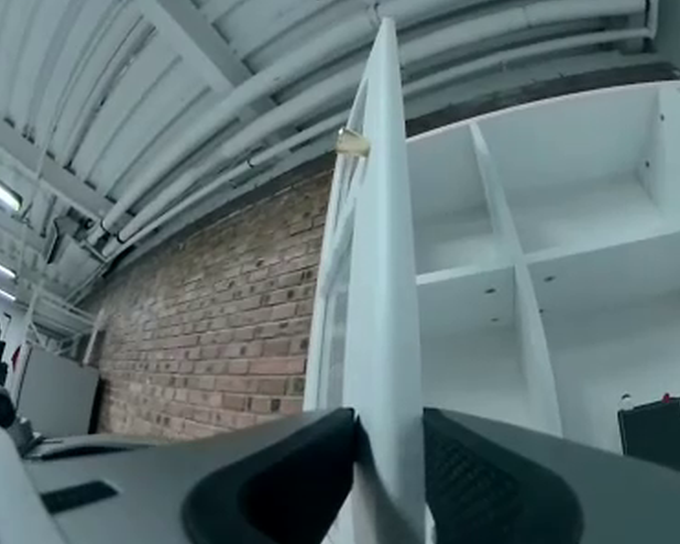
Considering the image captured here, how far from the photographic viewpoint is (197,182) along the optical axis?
4.776 feet

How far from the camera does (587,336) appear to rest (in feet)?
1.180

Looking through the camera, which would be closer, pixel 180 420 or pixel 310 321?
pixel 310 321

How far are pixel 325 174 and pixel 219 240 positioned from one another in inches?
26.31

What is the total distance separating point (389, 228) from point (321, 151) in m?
1.313

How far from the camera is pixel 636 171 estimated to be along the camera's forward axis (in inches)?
15.59

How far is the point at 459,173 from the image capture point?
0.533 m

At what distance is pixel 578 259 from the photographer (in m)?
0.257

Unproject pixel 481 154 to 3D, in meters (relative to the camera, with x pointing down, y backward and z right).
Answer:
(-0.191, -0.386, 0.220)

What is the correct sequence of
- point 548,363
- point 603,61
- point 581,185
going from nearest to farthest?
point 548,363, point 581,185, point 603,61

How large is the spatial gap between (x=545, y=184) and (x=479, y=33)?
62.3 cm

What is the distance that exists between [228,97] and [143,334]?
1346mm

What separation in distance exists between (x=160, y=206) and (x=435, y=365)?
1841 millimetres

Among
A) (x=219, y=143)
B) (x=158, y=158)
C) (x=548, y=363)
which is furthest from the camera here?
(x=219, y=143)

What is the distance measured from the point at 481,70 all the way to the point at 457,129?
66.6cm

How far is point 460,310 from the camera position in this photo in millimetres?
395

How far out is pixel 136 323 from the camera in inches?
64.35

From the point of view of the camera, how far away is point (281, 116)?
1089 millimetres

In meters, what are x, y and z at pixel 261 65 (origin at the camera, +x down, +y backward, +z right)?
(-1.051, -1.237, -0.436)

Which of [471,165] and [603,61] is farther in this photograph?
[603,61]

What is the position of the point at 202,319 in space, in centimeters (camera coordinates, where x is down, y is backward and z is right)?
(20.2, -116.6, -60.1)

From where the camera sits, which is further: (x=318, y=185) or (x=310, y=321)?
(x=318, y=185)

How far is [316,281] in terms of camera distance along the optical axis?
89.2 cm
